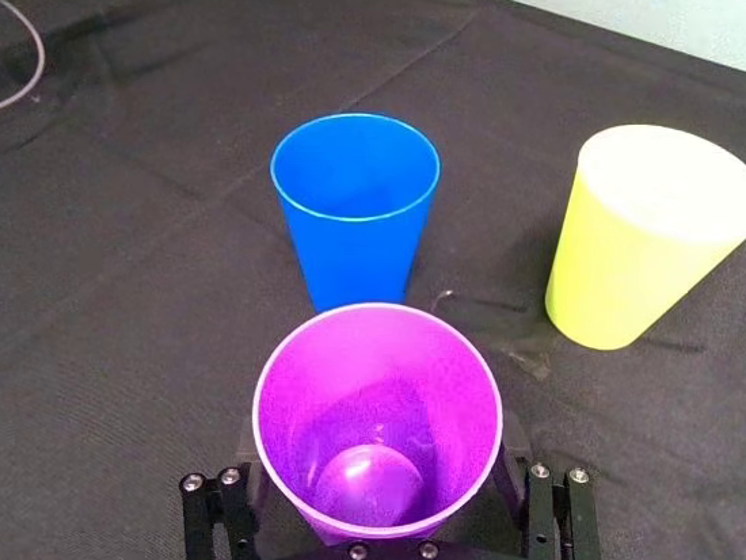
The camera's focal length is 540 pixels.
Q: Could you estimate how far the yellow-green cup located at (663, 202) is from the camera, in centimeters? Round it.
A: 22 centimeters
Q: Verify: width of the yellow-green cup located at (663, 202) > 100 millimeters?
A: no
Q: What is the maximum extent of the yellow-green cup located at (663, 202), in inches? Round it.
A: 4 inches
